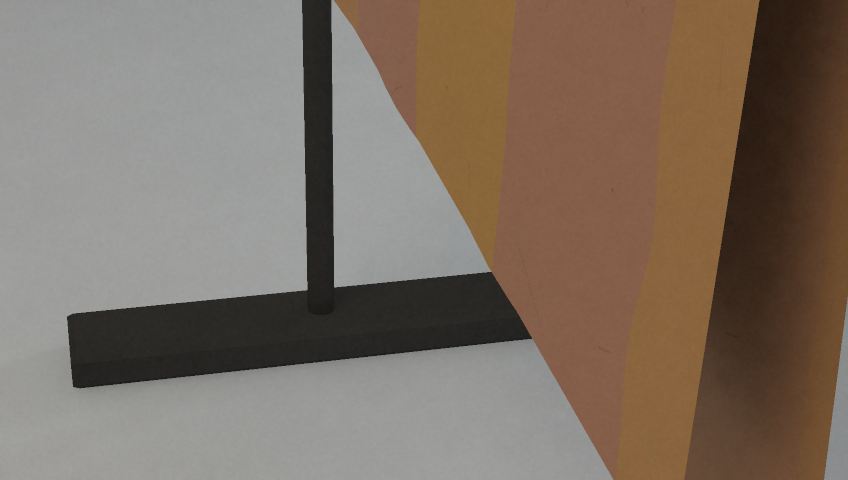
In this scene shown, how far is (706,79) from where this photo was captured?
0.565ft

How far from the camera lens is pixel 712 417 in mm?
223

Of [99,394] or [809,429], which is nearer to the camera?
[809,429]

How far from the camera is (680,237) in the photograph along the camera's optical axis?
0.182m

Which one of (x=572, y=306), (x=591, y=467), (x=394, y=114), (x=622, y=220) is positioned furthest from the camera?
(x=394, y=114)

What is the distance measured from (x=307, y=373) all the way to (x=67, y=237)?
0.130m

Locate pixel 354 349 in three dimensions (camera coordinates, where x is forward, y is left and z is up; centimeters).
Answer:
(50.5, 2.2, -3.5)

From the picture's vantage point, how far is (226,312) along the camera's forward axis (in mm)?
510

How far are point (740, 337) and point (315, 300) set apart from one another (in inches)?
12.07

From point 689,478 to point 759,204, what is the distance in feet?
0.177

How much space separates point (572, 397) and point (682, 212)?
50 mm

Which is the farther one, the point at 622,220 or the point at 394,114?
the point at 394,114

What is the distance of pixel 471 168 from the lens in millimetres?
269

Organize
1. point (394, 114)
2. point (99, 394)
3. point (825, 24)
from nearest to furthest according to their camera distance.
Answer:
point (825, 24)
point (99, 394)
point (394, 114)

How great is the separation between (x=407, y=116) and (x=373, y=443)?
176 mm

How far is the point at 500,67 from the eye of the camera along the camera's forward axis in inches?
9.76

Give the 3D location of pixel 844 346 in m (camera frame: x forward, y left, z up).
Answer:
(0.521, -0.138, -0.035)

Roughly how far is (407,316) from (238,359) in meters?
0.056

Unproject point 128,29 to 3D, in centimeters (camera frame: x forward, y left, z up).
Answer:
(77.9, 14.5, 10.3)

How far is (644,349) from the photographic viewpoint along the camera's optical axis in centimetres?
19.5

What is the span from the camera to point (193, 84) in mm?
716

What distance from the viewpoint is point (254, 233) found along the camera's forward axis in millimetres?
586
